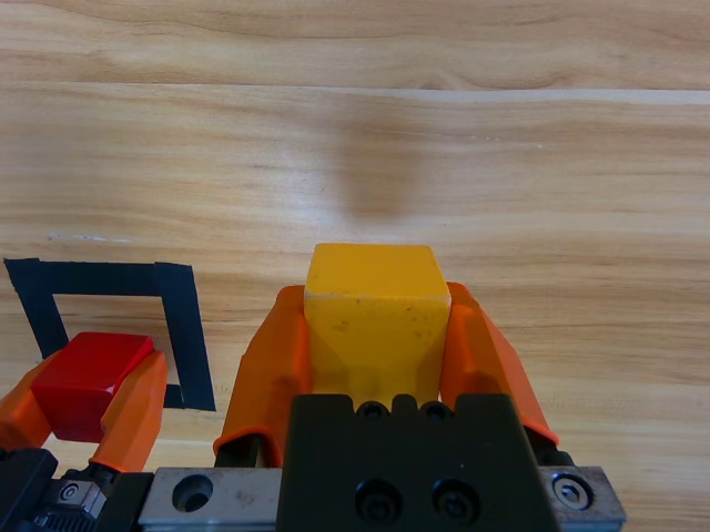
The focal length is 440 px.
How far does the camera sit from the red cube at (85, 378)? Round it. 20 centimetres
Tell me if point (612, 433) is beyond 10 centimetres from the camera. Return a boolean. true
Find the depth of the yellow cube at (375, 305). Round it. 12 centimetres
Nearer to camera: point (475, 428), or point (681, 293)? point (475, 428)
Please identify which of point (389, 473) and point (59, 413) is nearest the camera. point (389, 473)
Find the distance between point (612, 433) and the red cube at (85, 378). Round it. 30 centimetres
